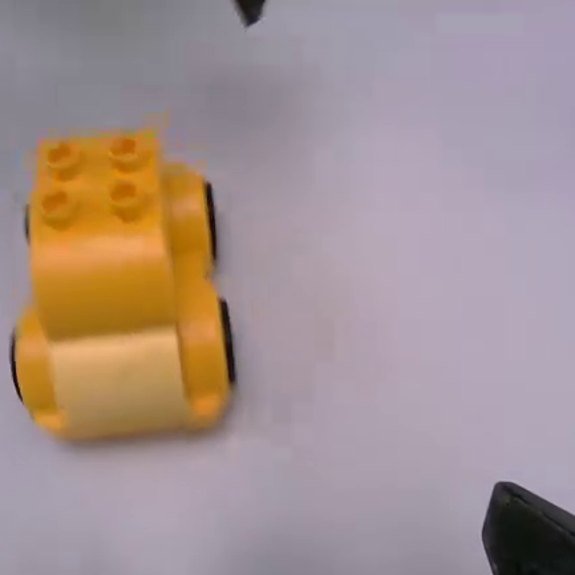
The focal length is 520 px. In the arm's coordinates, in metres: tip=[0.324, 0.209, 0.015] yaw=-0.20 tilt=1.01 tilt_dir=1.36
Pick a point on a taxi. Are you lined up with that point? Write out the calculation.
Taxi: at (116, 284)
Going straight down, the gripper lands at: (232, 558)
Offset right in the picture ≈ -0.028 m
Offset up in the picture ≈ 0.054 m
Picture right, in the arm's axes = (cos(yaw), sin(yaw)) = (cos(-0.20), sin(-0.20)) = (0.980, -0.199)
Picture up, in the arm's axes = (-sin(yaw), cos(yaw)) = (0.199, 0.980)
Move = offset right · picture right + offset up · picture up = -0.028 · (0.980, -0.199) + 0.054 · (0.199, 0.980) = (-0.017, 0.058) m
Target = tip + move = (0.324, 0.209) + (-0.017, 0.058) = (0.307, 0.267) m
Length of the move = √((-0.017)² + 0.058²) = 0.060 m
Lined up (within 0.02 m)? 0.060 ≥ 0.02, so no
